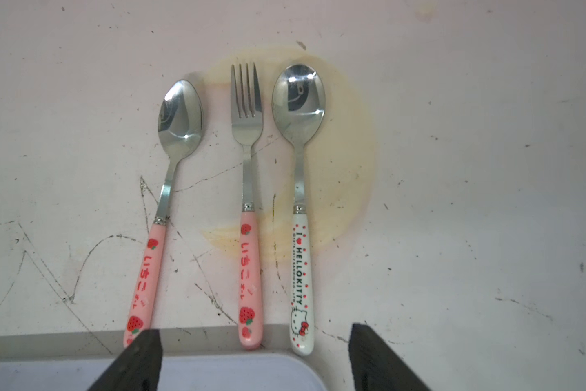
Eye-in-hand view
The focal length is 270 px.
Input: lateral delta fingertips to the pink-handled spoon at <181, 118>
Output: left: 2.1 inches
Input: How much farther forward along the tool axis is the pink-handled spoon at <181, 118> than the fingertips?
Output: 5.3 inches
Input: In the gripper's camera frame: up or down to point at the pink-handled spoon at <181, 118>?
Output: up
